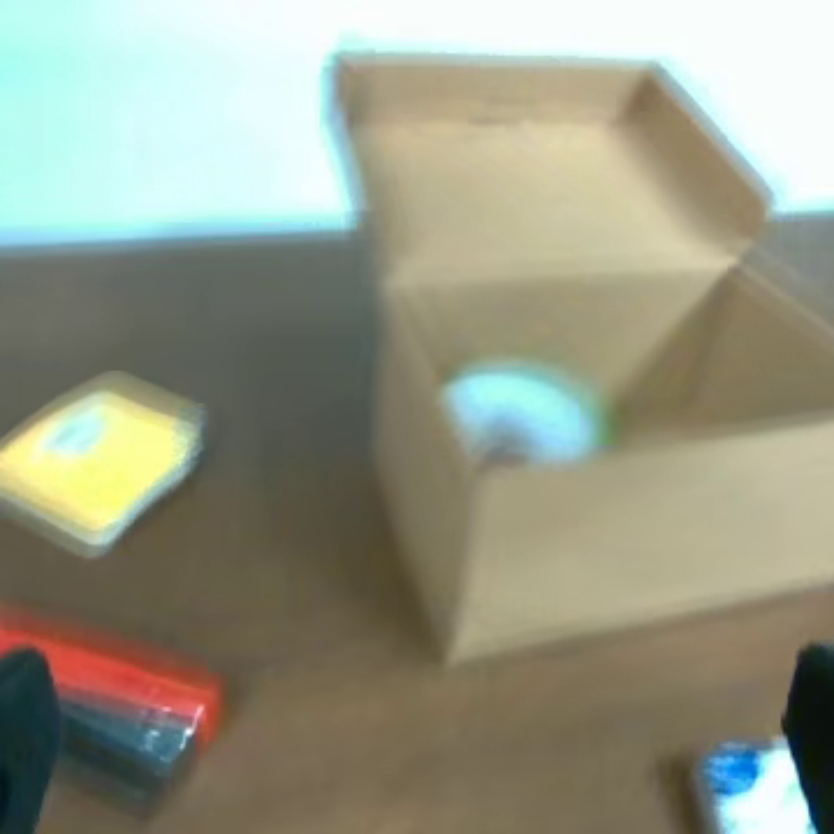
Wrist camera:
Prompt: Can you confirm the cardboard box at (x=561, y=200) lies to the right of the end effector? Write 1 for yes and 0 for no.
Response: 1

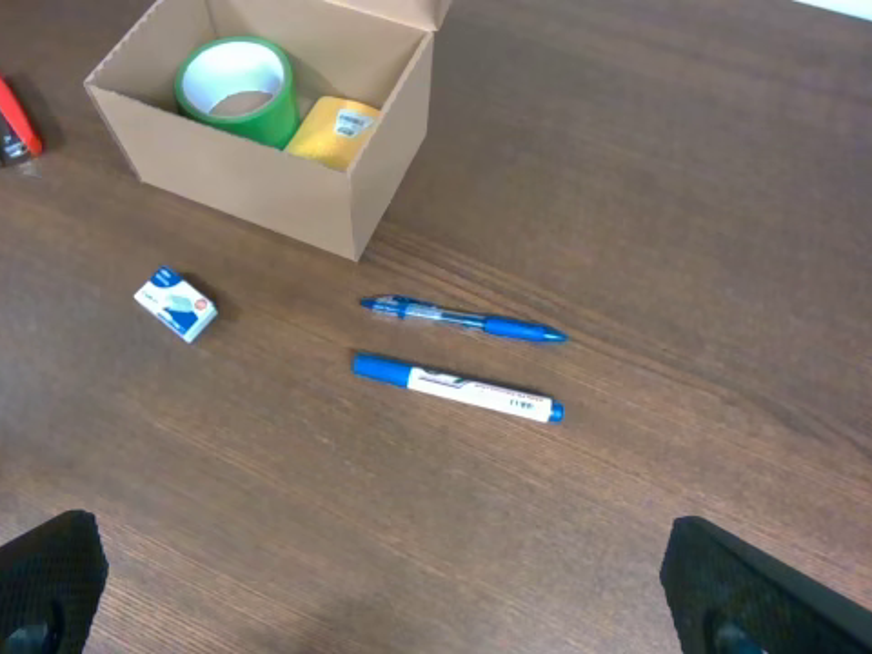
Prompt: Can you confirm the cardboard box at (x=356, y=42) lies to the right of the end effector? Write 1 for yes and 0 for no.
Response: 0

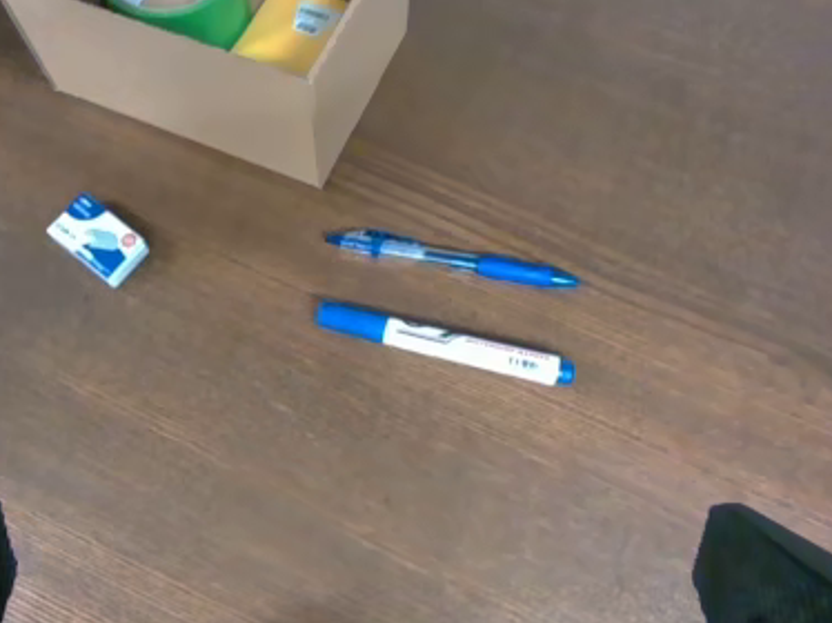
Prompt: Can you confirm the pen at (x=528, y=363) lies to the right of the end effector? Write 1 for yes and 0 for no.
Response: 1

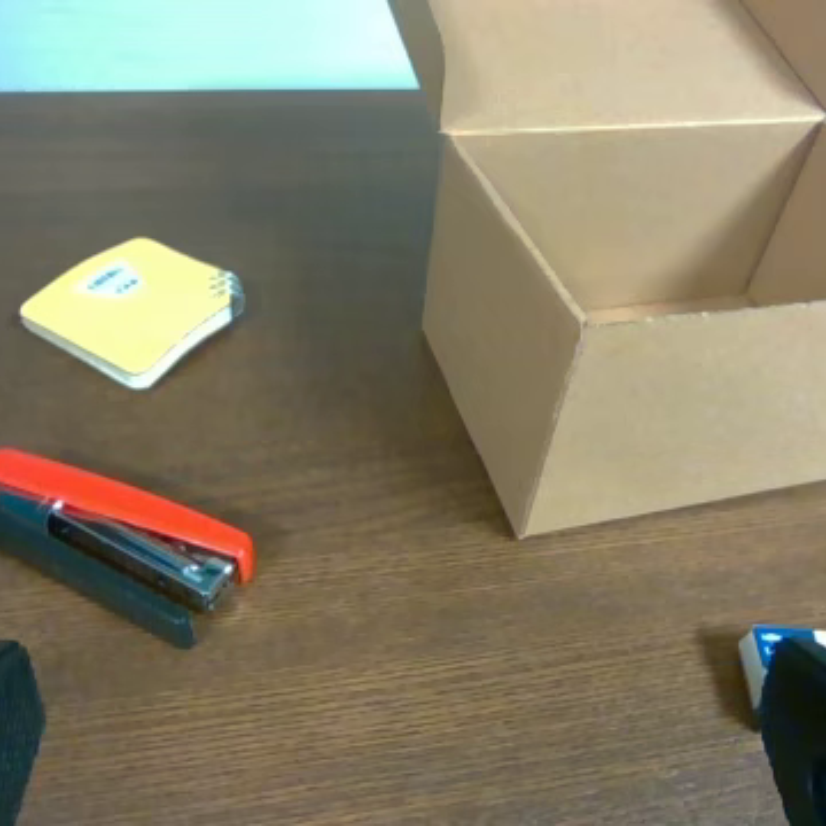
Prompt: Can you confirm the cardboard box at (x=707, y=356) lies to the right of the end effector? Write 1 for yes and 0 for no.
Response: 1

